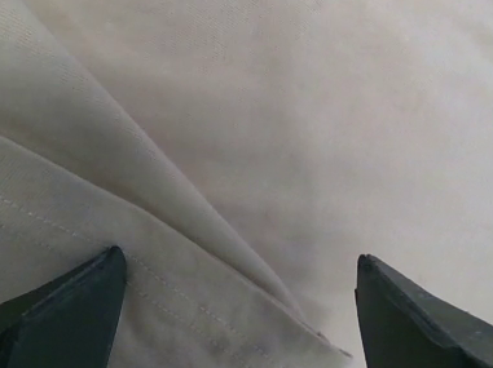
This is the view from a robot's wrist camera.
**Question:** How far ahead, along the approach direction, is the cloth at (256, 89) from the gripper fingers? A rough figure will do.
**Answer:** 5 cm

